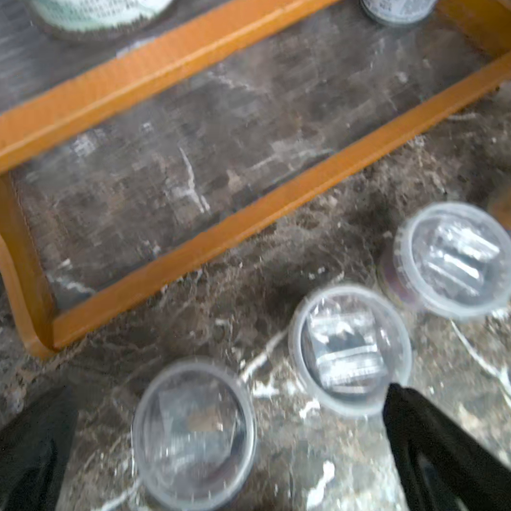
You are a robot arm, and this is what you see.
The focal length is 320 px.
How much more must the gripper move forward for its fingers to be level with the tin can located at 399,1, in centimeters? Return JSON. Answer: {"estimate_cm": 29.0}
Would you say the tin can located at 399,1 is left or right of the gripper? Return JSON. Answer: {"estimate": "right"}
